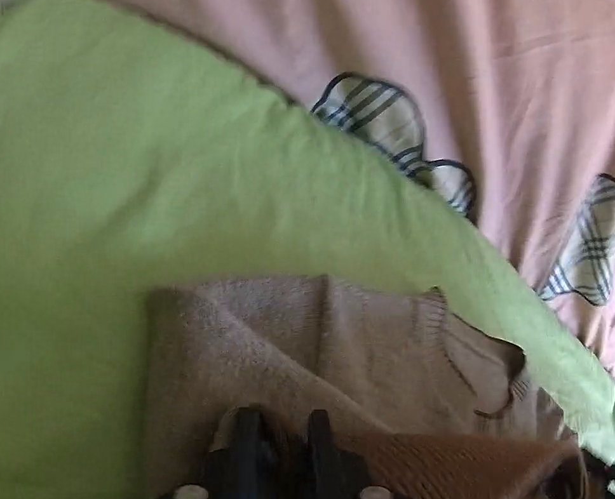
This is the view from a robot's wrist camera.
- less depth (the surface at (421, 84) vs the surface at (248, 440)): surface at (248, 440)
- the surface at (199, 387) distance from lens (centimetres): 12
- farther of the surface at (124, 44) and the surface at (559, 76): surface at (559, 76)
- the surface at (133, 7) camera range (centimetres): 28
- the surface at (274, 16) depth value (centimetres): 30
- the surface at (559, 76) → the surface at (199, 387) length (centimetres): 40
